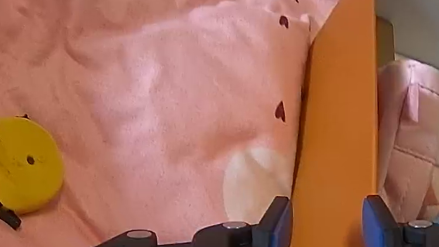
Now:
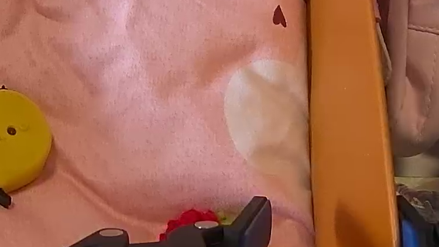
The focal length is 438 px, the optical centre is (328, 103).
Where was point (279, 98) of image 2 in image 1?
[268, 183]
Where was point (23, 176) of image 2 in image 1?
[35, 204]
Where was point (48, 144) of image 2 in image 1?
[60, 179]
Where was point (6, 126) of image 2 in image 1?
[26, 155]
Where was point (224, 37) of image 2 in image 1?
[232, 121]
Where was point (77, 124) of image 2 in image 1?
[88, 167]
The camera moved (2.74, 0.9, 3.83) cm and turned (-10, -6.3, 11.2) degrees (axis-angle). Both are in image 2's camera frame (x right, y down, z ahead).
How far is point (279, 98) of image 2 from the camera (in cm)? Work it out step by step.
Match in image 1: (268, 183)
Lens distortion: small
Without the rotation = (268, 183) rotated by (10, 6.3, -11.2) degrees = (326, 111)
Shift in x = 326 - 279 = 47 px
Pixels from centre = 326 - 328 = -2 px
Depth = (focal length * move right - pixels from centre * move ahead) / shift = (438 * 2.74 - (-2) * 3.83) / 47 = (1200.12 - (-7.66)) / 47 = 1207.78 / 47 = 25.7 cm
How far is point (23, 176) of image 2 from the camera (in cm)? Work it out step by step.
Match in image 1: (35, 204)
Lens distortion: too large to triangulate
Depth by eye ~ 17.8 cm
